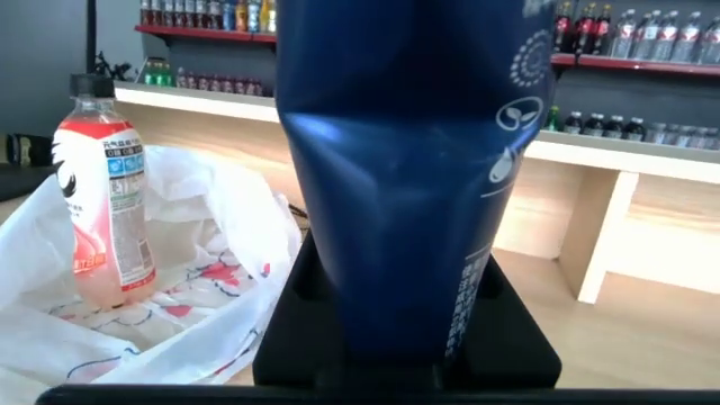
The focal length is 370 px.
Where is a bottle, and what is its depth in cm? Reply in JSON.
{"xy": [98, 156], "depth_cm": 30.7}
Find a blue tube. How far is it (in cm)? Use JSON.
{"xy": [416, 79], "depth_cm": 4.6}
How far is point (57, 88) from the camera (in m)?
0.522
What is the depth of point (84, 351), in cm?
29.6
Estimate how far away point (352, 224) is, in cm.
5.5
